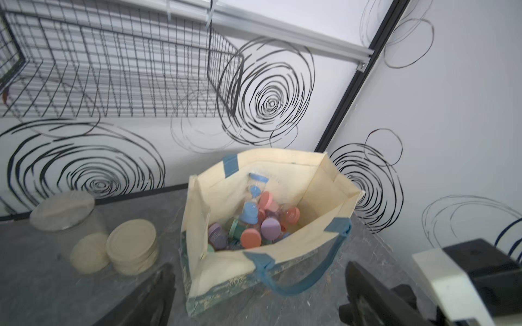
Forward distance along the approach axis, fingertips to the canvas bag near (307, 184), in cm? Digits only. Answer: 32.7
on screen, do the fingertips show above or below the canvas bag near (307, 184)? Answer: below
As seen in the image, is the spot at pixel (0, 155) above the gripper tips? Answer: yes
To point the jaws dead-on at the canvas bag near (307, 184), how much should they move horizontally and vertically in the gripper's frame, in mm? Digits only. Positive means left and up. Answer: (-121, -160)
